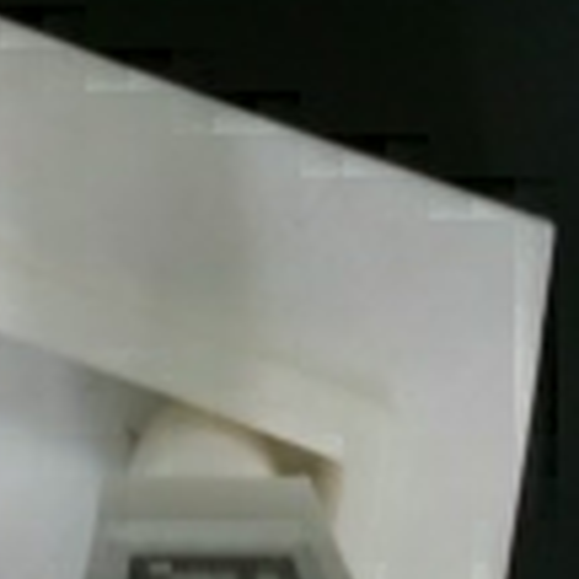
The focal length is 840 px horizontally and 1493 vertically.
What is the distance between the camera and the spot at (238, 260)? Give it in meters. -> 0.131 meters.
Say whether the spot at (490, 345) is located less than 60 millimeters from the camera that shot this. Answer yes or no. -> No.
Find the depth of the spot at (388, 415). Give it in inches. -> 5.3 inches.
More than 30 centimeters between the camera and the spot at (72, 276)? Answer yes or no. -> No.
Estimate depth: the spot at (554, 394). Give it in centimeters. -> 16.5 centimeters.
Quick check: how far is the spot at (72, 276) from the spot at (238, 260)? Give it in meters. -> 0.026 meters.
